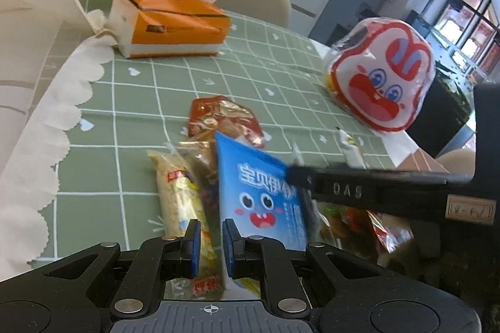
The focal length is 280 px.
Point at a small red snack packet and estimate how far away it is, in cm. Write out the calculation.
Pixel: (208, 111)
Endpoints: (189, 113), (259, 124)
Size in pixels = sqrt((259 - 189)^2 + (124 - 113)^2) = 71 px
True size: about 7.7 cm
Depth = focal length * true size / size in pixels = 280 * 7.7 / 71 = 30.4 cm
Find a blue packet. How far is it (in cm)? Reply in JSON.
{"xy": [257, 198], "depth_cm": 19.9}
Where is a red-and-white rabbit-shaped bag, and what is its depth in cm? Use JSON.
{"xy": [380, 70], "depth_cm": 40.3}
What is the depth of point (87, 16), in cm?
30.1
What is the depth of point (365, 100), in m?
0.44
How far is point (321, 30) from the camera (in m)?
2.66
